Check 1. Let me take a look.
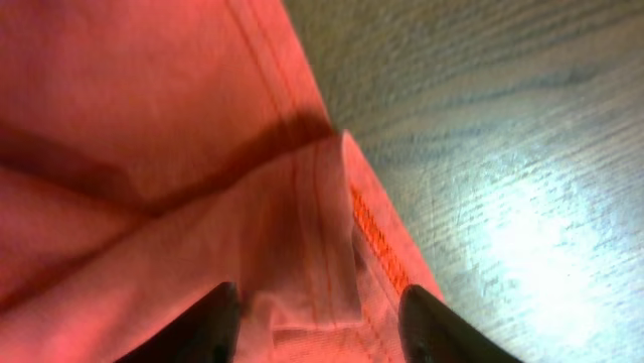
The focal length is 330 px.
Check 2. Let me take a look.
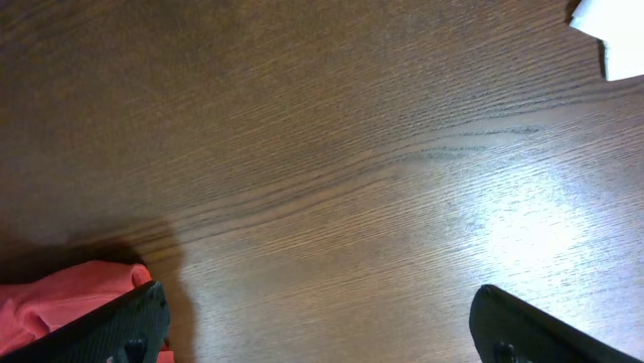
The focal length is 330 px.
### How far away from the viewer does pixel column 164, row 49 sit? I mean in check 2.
approx. 0.21 m

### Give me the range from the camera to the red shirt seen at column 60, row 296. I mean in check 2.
approx. 0.25 m

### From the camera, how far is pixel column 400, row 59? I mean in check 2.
approx. 0.21 m

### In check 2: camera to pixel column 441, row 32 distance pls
approx. 0.20 m

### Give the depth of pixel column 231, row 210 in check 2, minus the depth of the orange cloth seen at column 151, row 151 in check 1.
0.14 m

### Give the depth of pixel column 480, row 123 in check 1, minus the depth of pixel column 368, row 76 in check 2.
-0.10 m

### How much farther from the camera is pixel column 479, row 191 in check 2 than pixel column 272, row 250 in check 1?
0.13 m

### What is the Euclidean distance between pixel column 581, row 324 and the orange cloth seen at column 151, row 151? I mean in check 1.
approx. 0.18 m

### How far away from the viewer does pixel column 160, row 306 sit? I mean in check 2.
approx. 0.09 m

